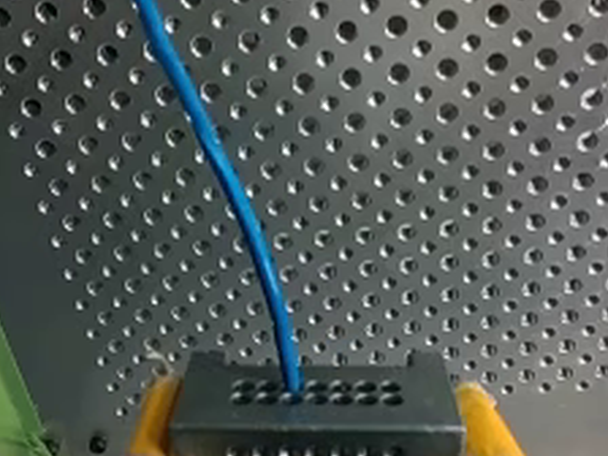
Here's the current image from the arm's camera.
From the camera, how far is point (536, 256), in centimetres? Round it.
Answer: 39 centimetres
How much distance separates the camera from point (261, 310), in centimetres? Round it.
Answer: 41 centimetres
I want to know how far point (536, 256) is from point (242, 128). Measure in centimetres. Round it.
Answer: 15 centimetres
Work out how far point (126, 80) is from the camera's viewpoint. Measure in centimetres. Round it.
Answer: 34 centimetres
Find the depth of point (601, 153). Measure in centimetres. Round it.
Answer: 35 centimetres
